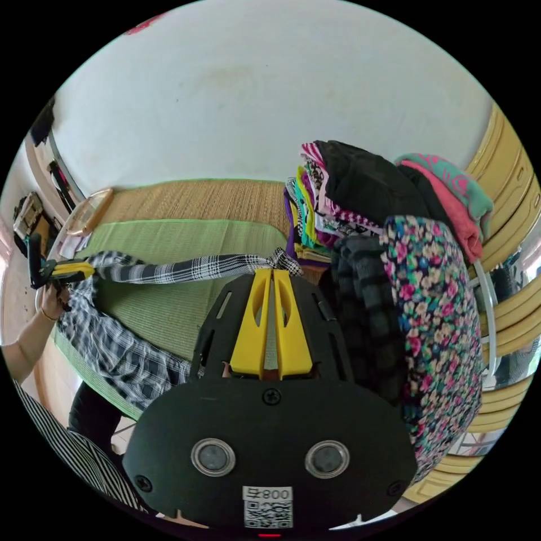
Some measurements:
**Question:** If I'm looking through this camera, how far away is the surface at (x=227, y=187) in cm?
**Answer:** The surface at (x=227, y=187) sits about 64.1 cm away.

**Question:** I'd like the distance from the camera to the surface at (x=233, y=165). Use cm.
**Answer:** The camera is 61.7 cm from the surface at (x=233, y=165).

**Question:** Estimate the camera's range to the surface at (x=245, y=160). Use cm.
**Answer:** 59.6 cm, roughly.

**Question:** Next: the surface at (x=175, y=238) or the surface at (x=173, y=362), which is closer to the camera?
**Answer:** The surface at (x=173, y=362) is in front.

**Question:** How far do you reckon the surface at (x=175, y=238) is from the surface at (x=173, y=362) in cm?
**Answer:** The distance is about 43.3 cm.

